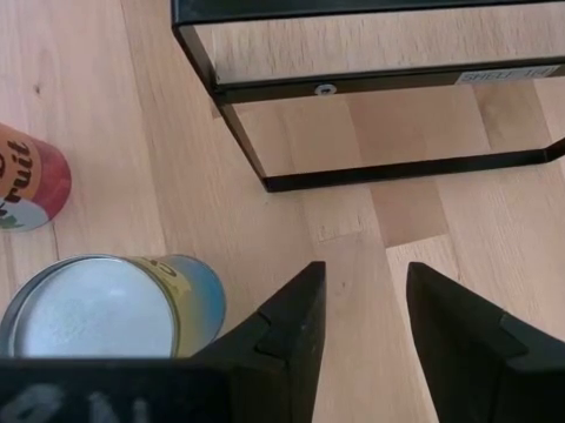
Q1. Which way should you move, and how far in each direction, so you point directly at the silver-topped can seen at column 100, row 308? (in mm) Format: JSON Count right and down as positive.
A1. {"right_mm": -105, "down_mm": 33}

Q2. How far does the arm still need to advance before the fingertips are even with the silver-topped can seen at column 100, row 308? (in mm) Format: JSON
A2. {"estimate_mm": 32}

